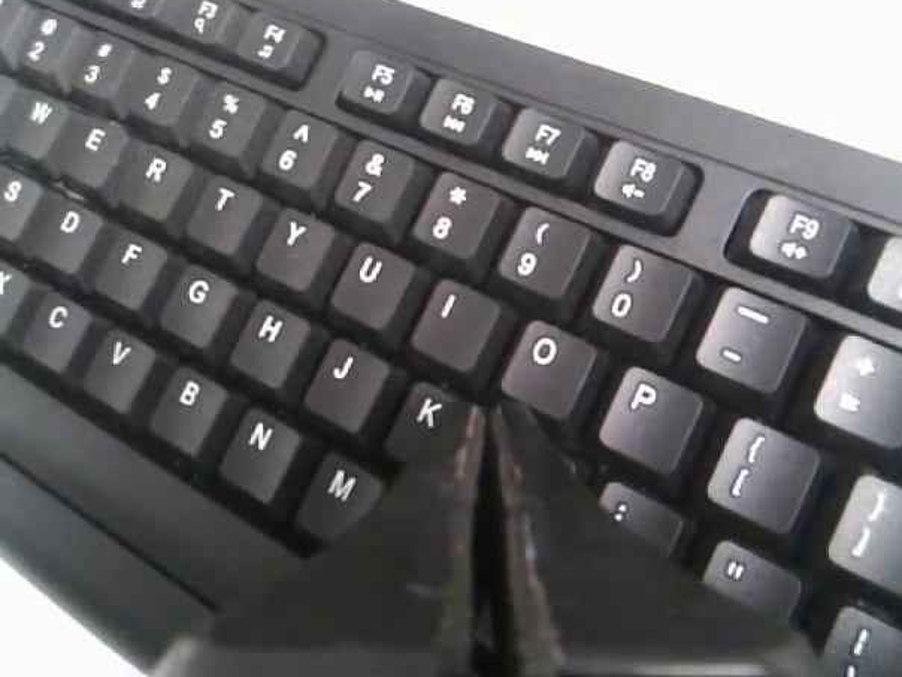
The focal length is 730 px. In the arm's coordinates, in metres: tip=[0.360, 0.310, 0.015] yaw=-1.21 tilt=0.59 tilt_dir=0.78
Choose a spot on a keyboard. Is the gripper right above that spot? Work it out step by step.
Keyboard: pixel (303, 221)
Going straight down, the gripper lands at: (499, 490)
Error right in the image ~ -0.042 m
Error up in the image ~ 0.051 m
Image right, in the arm's axes = (cos(yaw), sin(yaw)) = (cos(-1.21), sin(-1.21)) = (0.353, -0.936)
Image up, in the arm's axes = (-sin(yaw), cos(yaw)) = (0.936, 0.353)
Move = error right * image right + error up * image up = -0.042 * (0.353, -0.936) + 0.051 * (0.936, 0.353) = (0.033, 0.057) m
Target = tip + move = (0.360, 0.310) + (0.033, 0.057) = (0.393, 0.367) m
Length of the move = sqrt(0.033**2 + 0.057**2) = 0.066 m
Lined up (within 0.02 m)? 0.066 >= 0.02, so no
